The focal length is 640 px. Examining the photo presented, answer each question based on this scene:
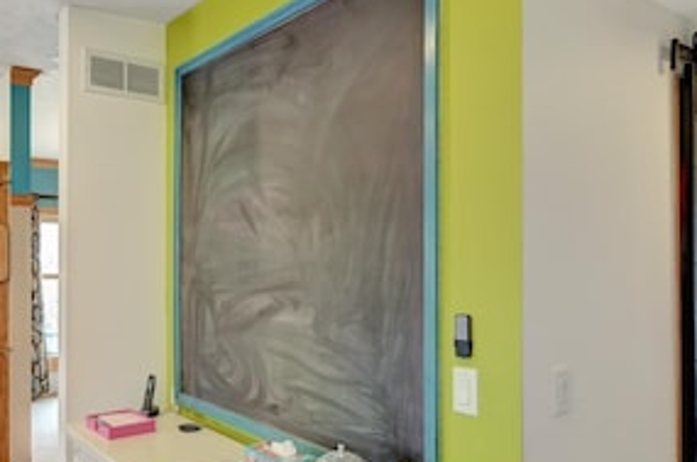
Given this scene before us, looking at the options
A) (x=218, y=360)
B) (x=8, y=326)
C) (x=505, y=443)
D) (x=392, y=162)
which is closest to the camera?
(x=505, y=443)

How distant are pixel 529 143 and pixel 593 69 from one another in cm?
37

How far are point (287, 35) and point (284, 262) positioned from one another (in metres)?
0.82

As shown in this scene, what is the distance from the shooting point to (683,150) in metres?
2.16

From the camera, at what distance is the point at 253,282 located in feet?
8.02

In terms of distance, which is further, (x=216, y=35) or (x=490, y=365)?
(x=216, y=35)

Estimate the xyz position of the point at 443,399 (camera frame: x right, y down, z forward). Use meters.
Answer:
(0.24, 0.46, 1.74)

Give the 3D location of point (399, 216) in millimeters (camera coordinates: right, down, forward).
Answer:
(134, -35, 1888)

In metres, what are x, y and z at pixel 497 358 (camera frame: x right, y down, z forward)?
(0.36, 0.32, 1.63)

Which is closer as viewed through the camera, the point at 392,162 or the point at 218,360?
the point at 392,162

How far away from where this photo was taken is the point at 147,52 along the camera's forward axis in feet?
9.93

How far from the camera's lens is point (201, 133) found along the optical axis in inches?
110

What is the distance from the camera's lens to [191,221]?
282cm

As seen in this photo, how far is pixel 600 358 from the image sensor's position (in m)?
1.83

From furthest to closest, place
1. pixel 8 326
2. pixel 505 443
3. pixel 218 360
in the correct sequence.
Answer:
1. pixel 8 326
2. pixel 218 360
3. pixel 505 443

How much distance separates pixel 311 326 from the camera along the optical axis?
2179 millimetres

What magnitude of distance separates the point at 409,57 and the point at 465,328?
78 centimetres

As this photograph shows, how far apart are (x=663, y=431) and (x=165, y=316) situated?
2080mm

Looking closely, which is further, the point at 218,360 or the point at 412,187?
the point at 218,360

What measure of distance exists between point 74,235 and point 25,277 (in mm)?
1367

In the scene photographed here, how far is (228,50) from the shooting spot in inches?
104

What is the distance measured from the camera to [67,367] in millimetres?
2689

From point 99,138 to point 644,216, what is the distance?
2.20 m
